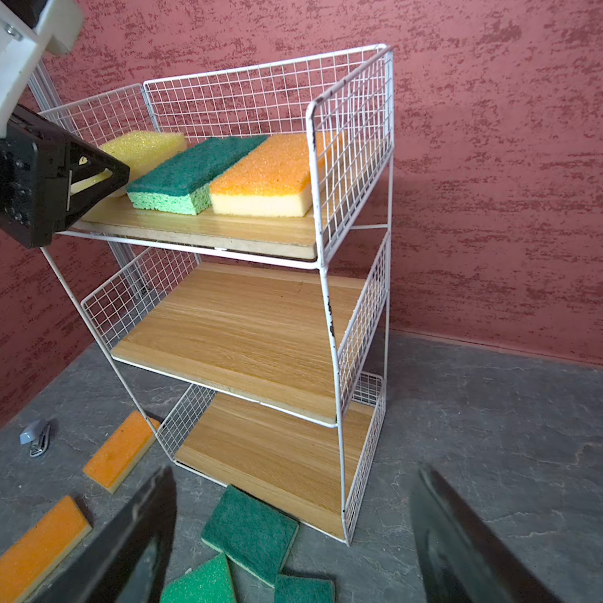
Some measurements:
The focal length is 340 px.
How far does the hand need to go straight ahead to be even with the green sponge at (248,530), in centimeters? Approx. 20.7 centimeters.
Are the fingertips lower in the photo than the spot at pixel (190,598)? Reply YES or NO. NO.
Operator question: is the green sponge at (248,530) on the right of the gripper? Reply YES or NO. NO
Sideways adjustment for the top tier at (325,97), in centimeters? That's 2.0 centimeters to the right.
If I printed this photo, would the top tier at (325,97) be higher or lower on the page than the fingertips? In the photo, the top tier at (325,97) appears higher than the fingertips.
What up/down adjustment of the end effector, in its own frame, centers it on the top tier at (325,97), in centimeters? The gripper should go 9.3 centimeters up.
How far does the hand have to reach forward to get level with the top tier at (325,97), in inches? Estimated 4.8 inches.
